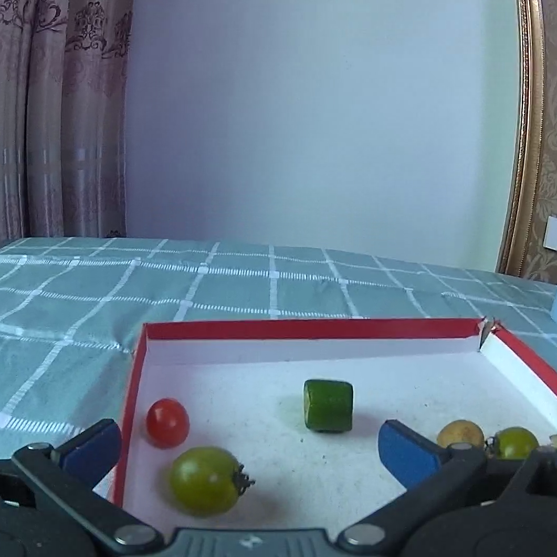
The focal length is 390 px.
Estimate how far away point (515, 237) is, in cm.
86.8
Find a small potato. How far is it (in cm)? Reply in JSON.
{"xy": [461, 432], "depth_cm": 20.6}
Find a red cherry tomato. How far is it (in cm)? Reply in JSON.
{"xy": [168, 430], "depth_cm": 21.1}
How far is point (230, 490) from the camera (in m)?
0.167
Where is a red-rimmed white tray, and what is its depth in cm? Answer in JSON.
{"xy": [314, 329], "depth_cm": 31.2}
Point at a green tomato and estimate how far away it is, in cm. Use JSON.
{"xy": [205, 481], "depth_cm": 16.4}
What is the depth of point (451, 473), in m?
0.079
